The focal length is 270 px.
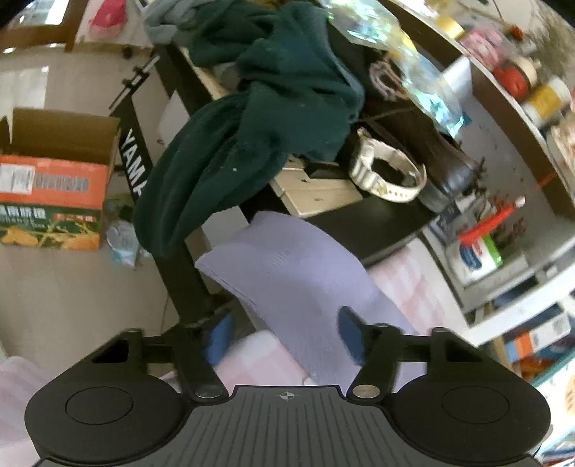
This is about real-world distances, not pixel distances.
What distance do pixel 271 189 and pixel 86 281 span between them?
2.958 ft

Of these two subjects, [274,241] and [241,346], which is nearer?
[241,346]

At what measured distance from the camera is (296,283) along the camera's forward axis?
16.7 centimetres

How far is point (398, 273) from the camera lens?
0.281 meters

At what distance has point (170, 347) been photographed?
3.08 inches

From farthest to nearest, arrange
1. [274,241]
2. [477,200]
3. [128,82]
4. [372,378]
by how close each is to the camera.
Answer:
[128,82] → [477,200] → [274,241] → [372,378]

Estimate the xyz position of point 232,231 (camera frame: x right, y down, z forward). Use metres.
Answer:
(-0.048, -0.014, 0.229)

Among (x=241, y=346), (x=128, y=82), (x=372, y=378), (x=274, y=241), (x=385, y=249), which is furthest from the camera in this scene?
(x=128, y=82)

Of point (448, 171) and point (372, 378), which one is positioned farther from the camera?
point (448, 171)

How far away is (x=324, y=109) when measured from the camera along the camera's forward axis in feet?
0.561

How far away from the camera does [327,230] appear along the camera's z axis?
0.683 ft

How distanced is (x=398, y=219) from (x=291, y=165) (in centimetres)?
12.5

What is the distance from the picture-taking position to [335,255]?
0.192 metres

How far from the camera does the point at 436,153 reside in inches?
11.07

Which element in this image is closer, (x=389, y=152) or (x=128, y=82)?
(x=389, y=152)

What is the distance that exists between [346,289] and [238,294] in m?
0.081

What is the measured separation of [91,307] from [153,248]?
78.5cm

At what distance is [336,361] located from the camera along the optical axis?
15.8 cm

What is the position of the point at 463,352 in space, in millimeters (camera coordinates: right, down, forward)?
(57, 34, 69)

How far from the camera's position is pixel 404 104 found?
297 mm

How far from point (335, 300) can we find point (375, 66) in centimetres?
28.6

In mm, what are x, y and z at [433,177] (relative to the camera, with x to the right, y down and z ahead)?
(180, -87, 292)

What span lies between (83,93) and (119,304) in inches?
50.68
